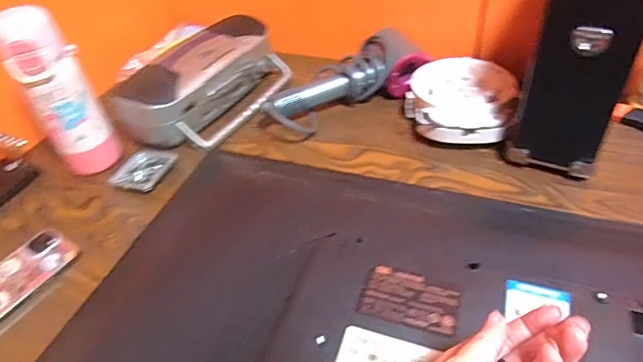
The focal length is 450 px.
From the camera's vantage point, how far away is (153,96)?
0.606m

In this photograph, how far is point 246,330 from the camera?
0.393 metres

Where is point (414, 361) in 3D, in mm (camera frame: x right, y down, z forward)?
(68, 131, 327)

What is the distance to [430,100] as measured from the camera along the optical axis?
0.589 m

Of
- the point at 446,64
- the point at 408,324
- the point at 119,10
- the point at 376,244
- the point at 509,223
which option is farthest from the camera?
the point at 119,10

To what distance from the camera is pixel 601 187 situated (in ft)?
1.714

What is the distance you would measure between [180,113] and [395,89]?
308 millimetres

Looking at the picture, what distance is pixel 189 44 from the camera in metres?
0.683

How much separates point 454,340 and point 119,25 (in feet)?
2.751

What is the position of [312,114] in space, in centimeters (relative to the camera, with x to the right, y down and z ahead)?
(-1.3, -10.2, 68.5)

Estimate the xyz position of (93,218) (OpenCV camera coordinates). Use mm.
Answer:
(-278, 45, 554)

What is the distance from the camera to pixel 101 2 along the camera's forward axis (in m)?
0.839

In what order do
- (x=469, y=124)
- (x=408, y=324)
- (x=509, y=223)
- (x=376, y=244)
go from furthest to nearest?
(x=469, y=124) > (x=509, y=223) > (x=376, y=244) > (x=408, y=324)

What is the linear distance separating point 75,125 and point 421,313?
1.554 feet

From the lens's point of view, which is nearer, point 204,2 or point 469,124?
point 469,124

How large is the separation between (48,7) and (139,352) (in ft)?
2.222

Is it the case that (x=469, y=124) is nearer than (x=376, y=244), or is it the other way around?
(x=376, y=244)

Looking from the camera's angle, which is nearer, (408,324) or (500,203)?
(408,324)

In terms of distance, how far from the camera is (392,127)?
64.3 centimetres

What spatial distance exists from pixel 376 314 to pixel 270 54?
0.496 meters

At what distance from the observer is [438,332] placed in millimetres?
341

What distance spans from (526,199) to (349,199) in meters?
0.211

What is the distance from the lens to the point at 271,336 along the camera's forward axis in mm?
374
